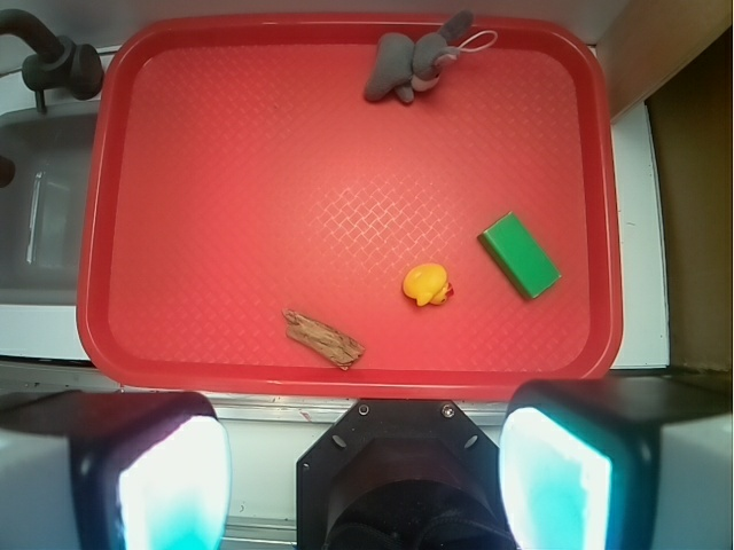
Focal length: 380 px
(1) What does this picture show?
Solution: A red tray beside a grey sink holds a grey plush toy, a green block, a small yellow duck toy and a piece of wood, with parts of a gripper at the bottom edge.
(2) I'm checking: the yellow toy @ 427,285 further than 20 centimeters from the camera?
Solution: Yep.
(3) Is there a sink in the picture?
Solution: Yes, part of a grey sink is visible at the left.
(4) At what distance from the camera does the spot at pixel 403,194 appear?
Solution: About 30.3 centimeters from the camera.
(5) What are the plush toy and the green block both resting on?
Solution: The red tray
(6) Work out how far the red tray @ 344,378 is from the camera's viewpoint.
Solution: Depth: 27.8 centimeters.
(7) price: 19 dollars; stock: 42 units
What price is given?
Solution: 19 dollars
